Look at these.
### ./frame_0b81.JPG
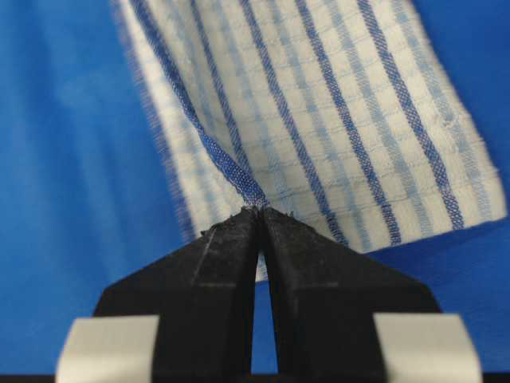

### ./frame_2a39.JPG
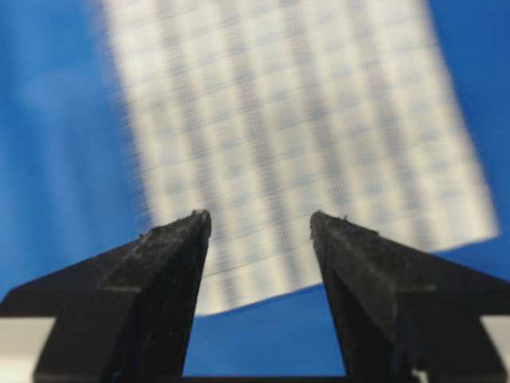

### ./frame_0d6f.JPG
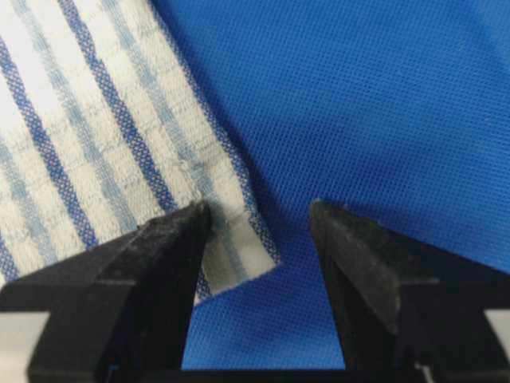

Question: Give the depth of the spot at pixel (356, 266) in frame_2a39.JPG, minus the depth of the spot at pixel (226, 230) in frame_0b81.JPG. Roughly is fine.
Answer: -21 mm

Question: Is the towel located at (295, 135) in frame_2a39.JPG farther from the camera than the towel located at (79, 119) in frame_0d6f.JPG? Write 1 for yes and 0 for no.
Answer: 1

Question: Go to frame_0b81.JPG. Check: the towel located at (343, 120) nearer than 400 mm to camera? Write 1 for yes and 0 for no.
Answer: 1

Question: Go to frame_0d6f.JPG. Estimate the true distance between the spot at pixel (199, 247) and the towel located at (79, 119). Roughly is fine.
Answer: ~57 mm

